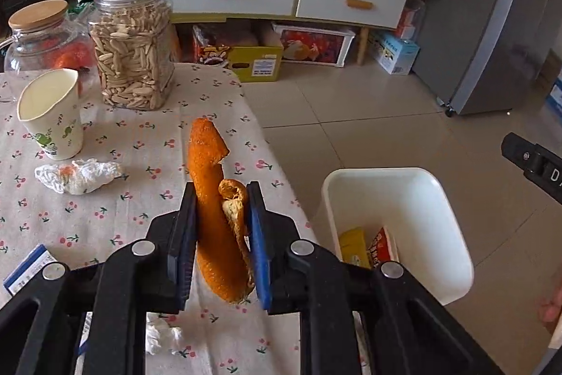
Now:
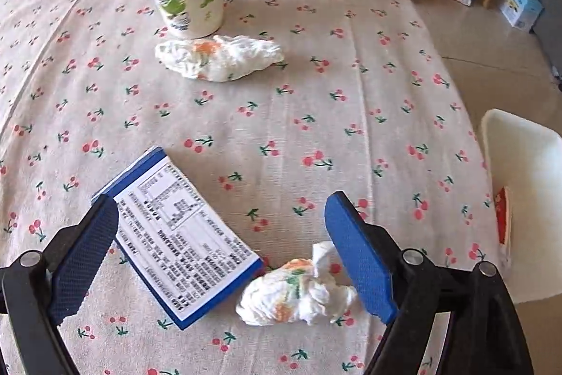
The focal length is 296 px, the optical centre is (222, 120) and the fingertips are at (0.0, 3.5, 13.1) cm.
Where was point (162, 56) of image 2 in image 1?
[39, 178]
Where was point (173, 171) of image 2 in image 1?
[52, 260]
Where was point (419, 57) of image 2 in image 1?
[244, 149]
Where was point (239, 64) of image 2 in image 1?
[90, 182]
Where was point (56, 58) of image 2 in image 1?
out of view
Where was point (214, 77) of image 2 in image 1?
[74, 192]
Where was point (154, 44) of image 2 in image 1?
[34, 167]
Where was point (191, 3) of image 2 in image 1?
[55, 136]
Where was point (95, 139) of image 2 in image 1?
[1, 240]
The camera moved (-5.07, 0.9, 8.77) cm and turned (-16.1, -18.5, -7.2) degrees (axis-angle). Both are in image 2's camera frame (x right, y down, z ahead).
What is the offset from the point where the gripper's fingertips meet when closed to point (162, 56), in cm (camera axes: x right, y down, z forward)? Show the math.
Match in image 1: (39, 178)
Lens distortion: too large to triangulate
Estimated depth: about 21.5 cm
Right of the camera: about -4.4 cm
Down from the camera: about -4.8 cm
Offset = (right, down, depth) - fingertips = (-4.4, -4.8, 21.5) - (0.0, 3.5, 13.1) = (-4.4, -8.3, 8.4) cm
Would closing now pinch that exact spot? no
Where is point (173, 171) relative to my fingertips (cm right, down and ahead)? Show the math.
Match in image 1: (52, 260)
Lens distortion: too large to triangulate
Estimated depth: about 16.9 cm
Right of the camera = (x - centre x) * depth / focal length = (173 - 222) * 16.9 / 296 = -2.8 cm
Down from the camera = (y - centre y) * depth / focal length = (171 - 120) * 16.9 / 296 = 2.9 cm
Offset = (right, down, depth) - fingertips = (-2.8, 2.9, 16.9) - (0.0, 3.5, 13.1) = (-2.8, -0.6, 3.8) cm
Would closing now pinch that exact spot? no
